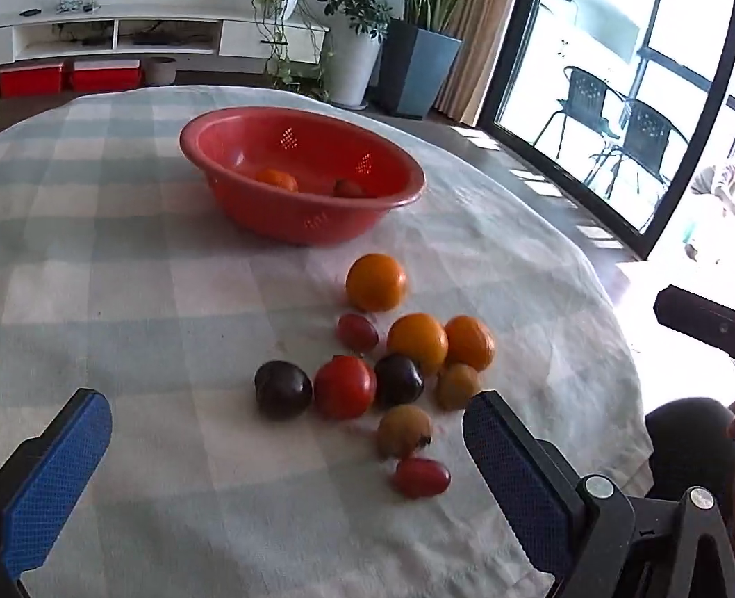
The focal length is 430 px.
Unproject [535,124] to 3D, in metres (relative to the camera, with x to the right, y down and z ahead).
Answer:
(1.193, -1.143, 2.606)

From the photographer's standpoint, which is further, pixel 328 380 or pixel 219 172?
pixel 219 172

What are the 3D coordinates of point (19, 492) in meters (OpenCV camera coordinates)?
(-0.061, 0.038, 0.053)

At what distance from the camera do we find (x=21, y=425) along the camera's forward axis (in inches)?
6.10

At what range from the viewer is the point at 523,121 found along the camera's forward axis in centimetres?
266.7

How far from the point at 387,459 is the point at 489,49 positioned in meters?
2.758

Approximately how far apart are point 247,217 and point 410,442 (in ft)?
0.629

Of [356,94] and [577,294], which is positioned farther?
[356,94]

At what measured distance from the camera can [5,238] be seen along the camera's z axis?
0.232 meters

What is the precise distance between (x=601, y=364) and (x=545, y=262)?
5.47 inches

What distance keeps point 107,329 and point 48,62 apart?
2.090 meters

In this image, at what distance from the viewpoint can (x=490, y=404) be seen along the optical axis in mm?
100

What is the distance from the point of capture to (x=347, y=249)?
13.76 inches

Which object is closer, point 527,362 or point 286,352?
point 286,352

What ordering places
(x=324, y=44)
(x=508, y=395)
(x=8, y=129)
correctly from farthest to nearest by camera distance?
1. (x=324, y=44)
2. (x=8, y=129)
3. (x=508, y=395)

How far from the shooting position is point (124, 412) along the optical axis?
0.186 m

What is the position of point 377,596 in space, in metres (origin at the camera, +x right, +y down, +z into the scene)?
(0.011, 0.131, 0.158)

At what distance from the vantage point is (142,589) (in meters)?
0.128

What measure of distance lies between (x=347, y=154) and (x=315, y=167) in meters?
0.034

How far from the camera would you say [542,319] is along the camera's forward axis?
358 millimetres

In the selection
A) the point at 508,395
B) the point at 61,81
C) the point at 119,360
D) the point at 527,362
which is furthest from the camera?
the point at 61,81

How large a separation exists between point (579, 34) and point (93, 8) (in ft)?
9.267

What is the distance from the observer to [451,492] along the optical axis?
0.694 feet
